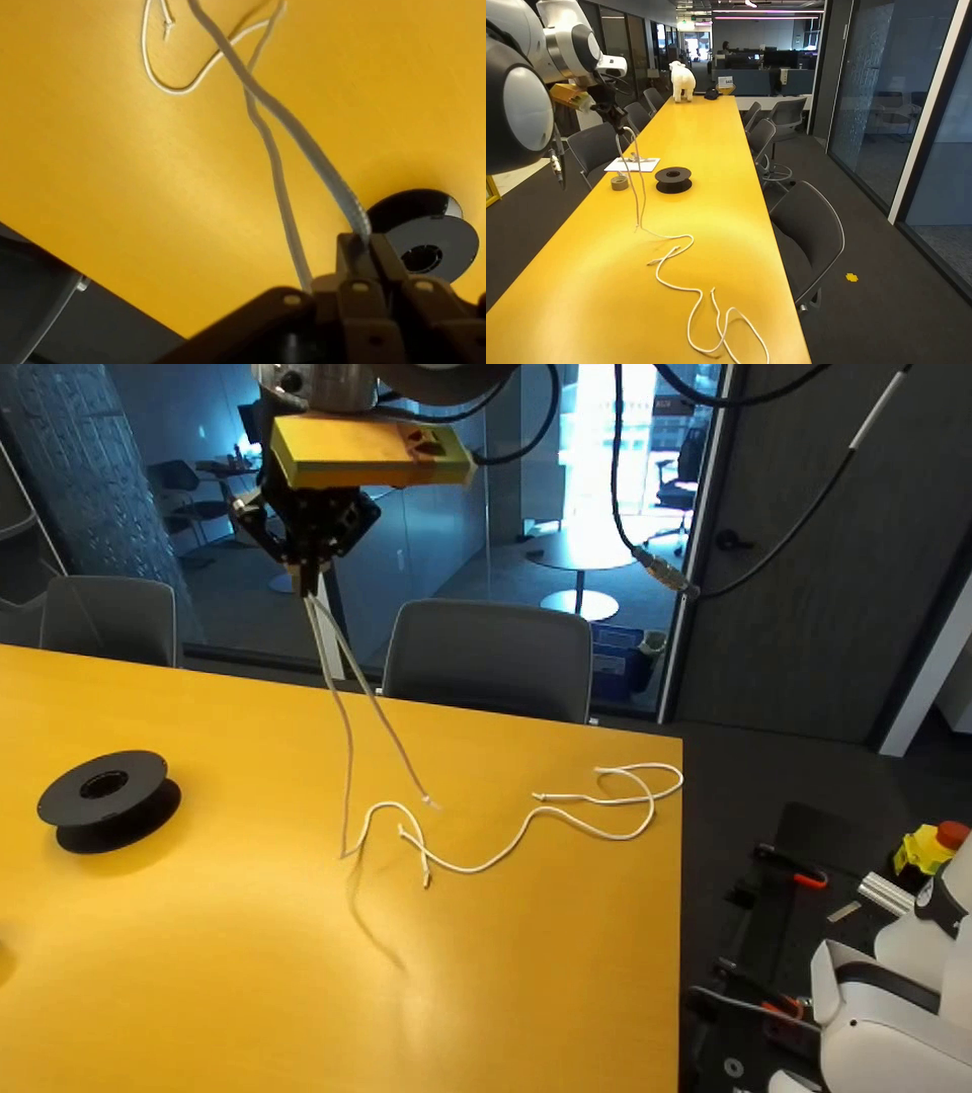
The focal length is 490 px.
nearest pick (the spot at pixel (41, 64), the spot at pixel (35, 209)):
The spot at pixel (41, 64)
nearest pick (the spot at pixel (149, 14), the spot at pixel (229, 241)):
The spot at pixel (149, 14)
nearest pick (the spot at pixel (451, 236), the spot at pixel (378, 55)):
The spot at pixel (378, 55)
